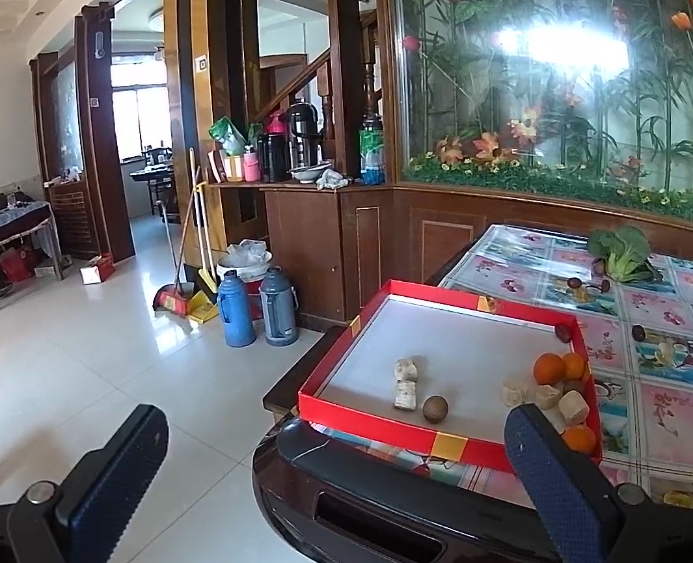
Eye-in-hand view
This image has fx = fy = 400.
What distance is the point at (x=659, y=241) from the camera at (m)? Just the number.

1.20

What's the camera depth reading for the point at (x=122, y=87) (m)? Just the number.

3.95

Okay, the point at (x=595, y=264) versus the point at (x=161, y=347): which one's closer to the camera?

point at (x=595, y=264)

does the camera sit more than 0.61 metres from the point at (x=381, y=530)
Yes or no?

no

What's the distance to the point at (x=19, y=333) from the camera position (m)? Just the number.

2.00

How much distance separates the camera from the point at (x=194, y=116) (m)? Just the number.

2.03

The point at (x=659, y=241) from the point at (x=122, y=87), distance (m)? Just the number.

5.31

